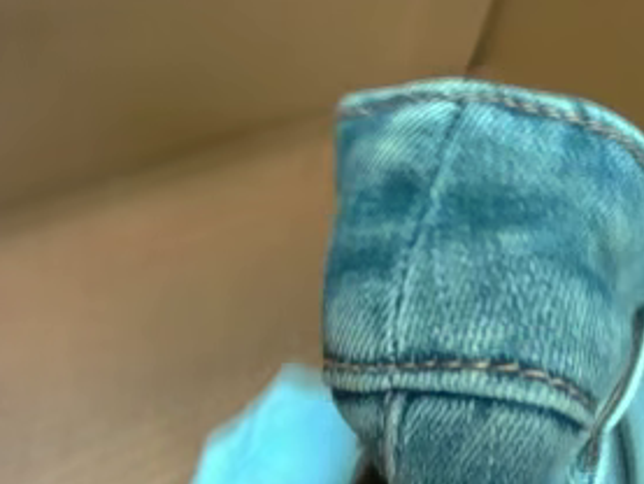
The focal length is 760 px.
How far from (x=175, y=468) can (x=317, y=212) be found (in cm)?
17.8

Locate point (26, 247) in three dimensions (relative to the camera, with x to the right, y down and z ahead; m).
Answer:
(-0.163, 0.003, 0.449)

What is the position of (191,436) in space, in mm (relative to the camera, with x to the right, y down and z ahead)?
(-64, 99, 401)

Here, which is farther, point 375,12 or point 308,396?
point 375,12

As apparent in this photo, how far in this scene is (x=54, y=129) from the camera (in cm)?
40.6

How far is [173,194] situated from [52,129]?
9.4 centimetres

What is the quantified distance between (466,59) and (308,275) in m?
0.225

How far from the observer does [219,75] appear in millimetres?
441

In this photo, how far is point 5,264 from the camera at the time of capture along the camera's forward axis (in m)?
0.441

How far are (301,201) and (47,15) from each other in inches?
7.65

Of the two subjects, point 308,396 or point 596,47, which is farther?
point 596,47

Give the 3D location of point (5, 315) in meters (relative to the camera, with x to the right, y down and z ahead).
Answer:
(-0.164, 0.038, 0.425)

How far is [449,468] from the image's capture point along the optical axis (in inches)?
3.27

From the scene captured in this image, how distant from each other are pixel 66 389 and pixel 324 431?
133 mm

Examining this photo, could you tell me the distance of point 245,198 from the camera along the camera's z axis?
48.8 centimetres

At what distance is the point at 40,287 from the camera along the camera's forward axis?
1.432 ft

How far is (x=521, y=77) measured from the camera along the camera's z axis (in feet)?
1.759

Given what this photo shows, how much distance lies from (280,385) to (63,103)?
0.604ft

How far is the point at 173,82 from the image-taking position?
426 millimetres

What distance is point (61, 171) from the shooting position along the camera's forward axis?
435mm
